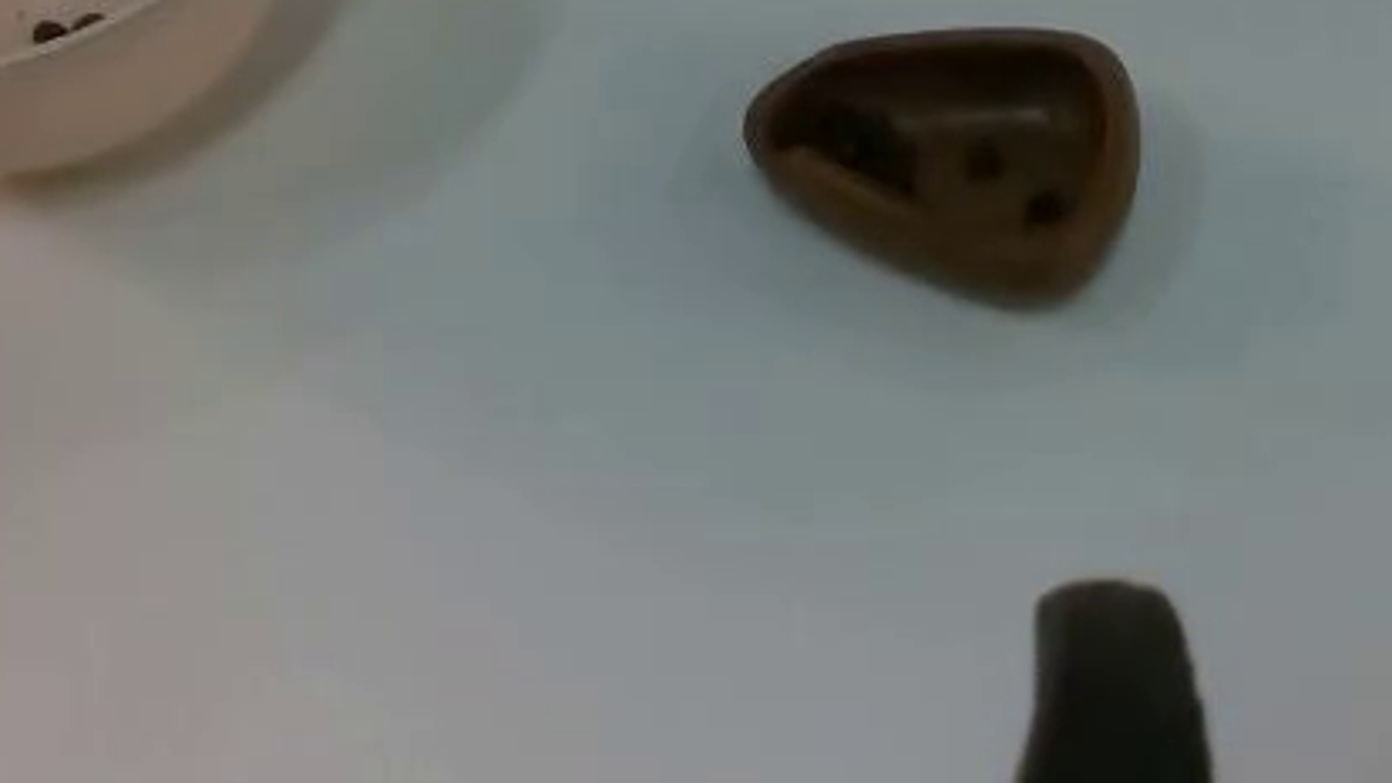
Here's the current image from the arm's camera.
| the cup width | 2.5 inches |
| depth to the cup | 19.2 inches |
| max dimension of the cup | 3.5 inches |
